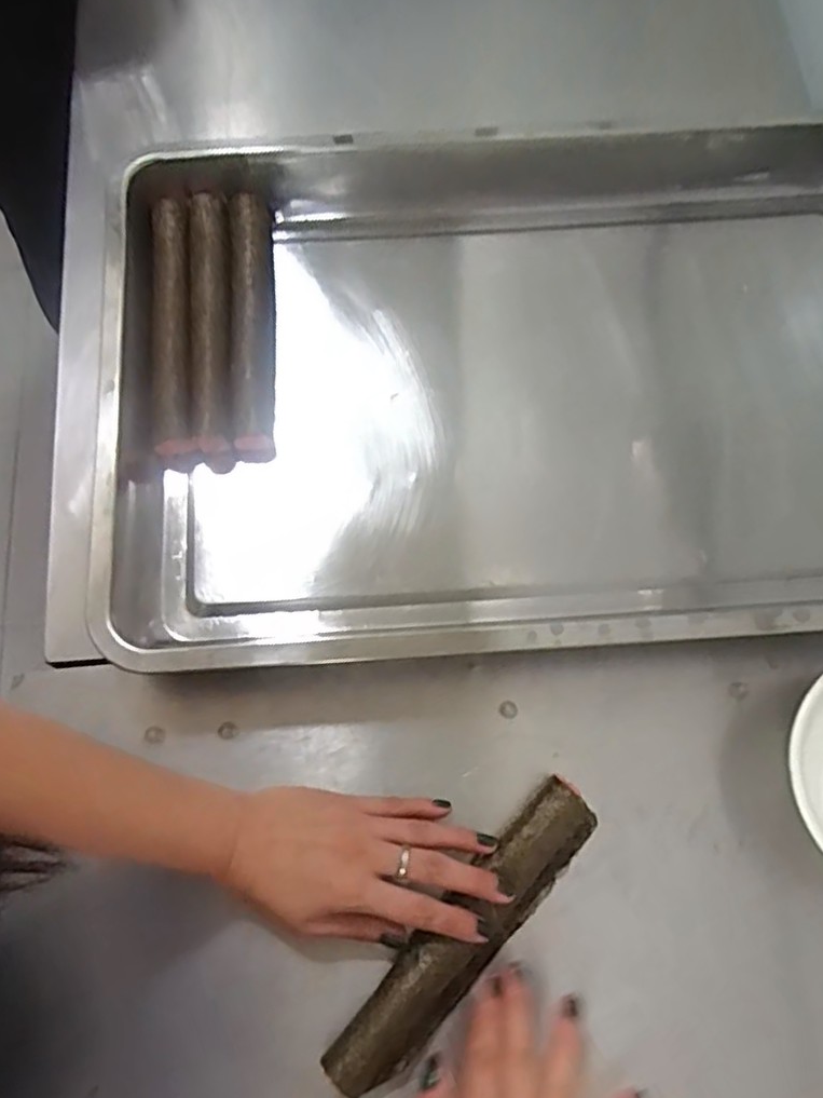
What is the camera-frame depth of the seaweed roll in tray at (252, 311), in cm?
51.0
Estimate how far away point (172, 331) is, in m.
0.49
